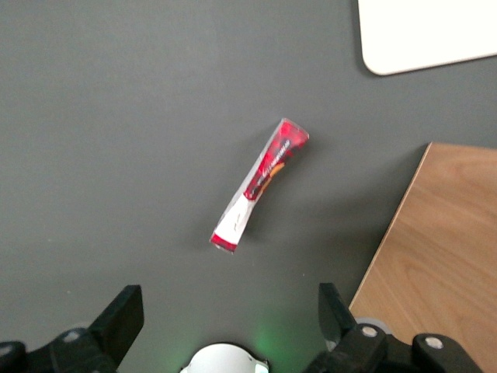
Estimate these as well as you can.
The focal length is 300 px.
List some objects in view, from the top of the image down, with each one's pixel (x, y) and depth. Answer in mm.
- white board: [397, 36], 462 mm
- red and white packet: [288, 137], 404 mm

